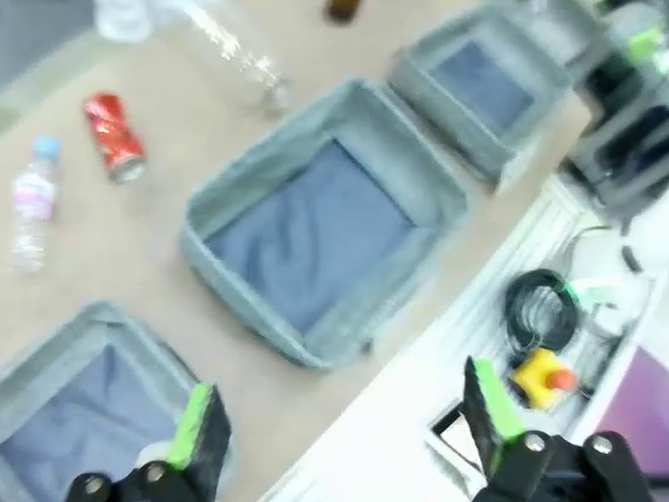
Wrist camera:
Q: Give the 3D distance separating point (64,473) and the red can at pixel (113,134). Report lengths in millimetres. Just the number.
A: 408
Q: How far does point (5,236) sit from point (350,280) in millimetres? Just the number.
A: 449
Q: depth from camera for point (350,280)
Report lengths in millimetres. Just the number.
A: 533
Q: Calculate the distance from point (74,32) to point (41,215). Report lengths in millimetres. Just the number.
A: 1499
Q: Verify: the red can at pixel (113,134) has smaller depth from the camera than point (64,473).
A: Nope
Q: Compare the depth of point (456,404) and point (41,215); which is closer to the camera?
A: point (41,215)
